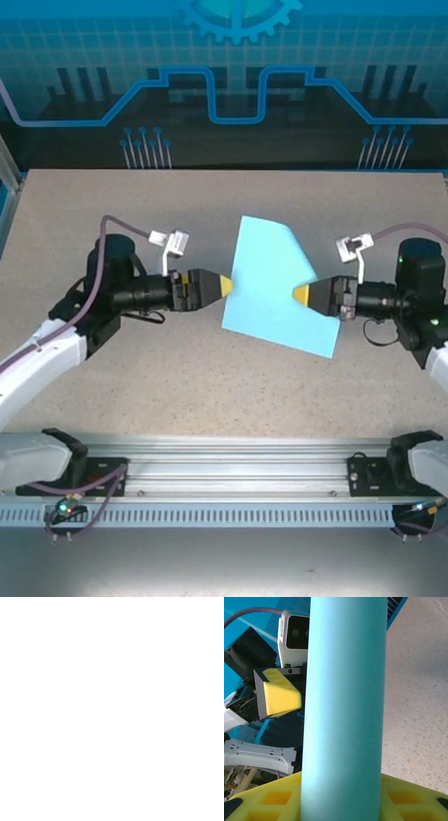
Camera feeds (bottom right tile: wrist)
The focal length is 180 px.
1. The spot at <304, 632>: how much farther than the light-blue paper @ <344, 690>?
(1) 183 millimetres
(2) 290 millimetres
(1)
2. Compared to the spot at <305, 679>, how much farther from the lens is the spot at <397, 736>?
(1) 185 millimetres
(2) 338 millimetres
(3) 55 millimetres
(4) 101 millimetres
(1)
3. Does the camera see the spot at <441, 760> from a shorter distance than the spot at <355, 678>?
(1) Yes
(2) No
(2)
4. Which has the larger distance to the camera, the spot at <272, 751> or the spot at <324, 756>?
(1) the spot at <272, 751>
(2) the spot at <324, 756>
(1)
